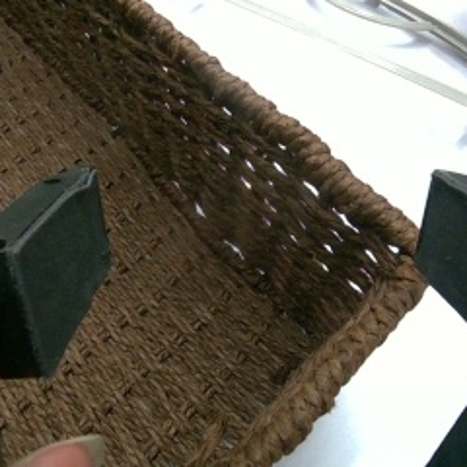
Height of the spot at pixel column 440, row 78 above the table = 0.0cm
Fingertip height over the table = 12.6cm
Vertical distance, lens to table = 21.8cm
